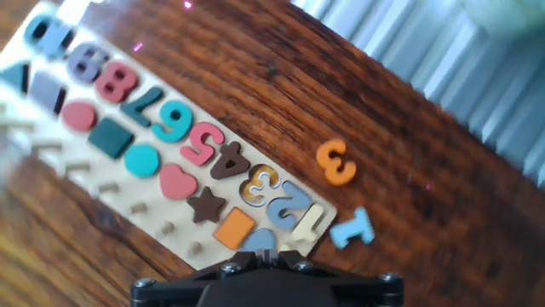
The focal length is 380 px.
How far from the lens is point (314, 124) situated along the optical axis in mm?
430

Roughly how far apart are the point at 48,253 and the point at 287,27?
36.2 cm

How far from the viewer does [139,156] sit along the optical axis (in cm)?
40.9

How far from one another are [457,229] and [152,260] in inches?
13.47

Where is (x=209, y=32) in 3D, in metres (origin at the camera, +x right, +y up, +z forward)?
(-0.073, 0.129, 0.427)

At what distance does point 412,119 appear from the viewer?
43.2 centimetres

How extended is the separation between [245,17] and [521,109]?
32.6 centimetres

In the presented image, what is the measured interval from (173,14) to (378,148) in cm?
27.2

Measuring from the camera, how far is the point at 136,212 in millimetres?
400

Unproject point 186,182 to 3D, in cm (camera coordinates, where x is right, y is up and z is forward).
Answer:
(-9.5, -3.4, 41.1)

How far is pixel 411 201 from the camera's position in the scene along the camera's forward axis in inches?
17.00

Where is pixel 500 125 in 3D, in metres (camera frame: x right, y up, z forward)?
(0.253, 0.027, 0.434)

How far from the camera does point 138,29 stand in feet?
1.393

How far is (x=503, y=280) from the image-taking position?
434 mm

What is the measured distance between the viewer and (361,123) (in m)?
0.431

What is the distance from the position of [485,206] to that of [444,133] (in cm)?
9.4

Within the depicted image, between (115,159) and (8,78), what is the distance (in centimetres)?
14.7

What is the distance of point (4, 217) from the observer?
1.387 ft
